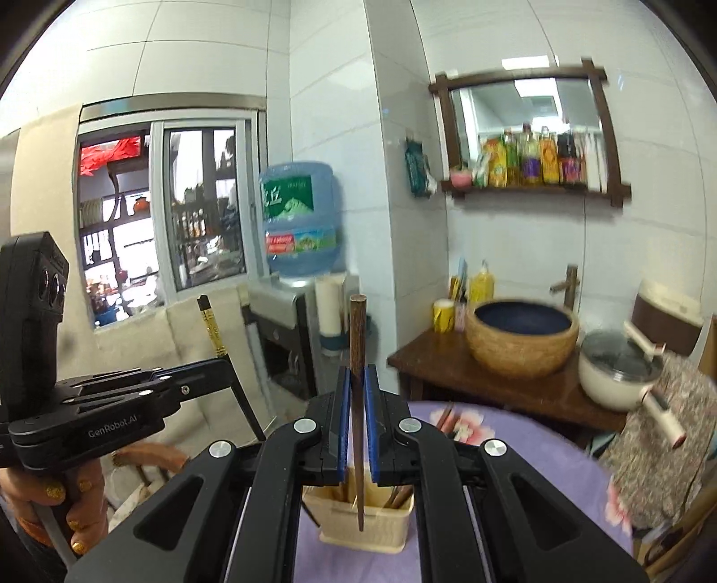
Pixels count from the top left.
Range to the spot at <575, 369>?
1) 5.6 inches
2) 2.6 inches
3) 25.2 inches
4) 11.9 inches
3
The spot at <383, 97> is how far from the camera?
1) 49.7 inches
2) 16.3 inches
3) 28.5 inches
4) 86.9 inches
3
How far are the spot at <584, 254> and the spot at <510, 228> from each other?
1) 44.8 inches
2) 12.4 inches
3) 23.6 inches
2
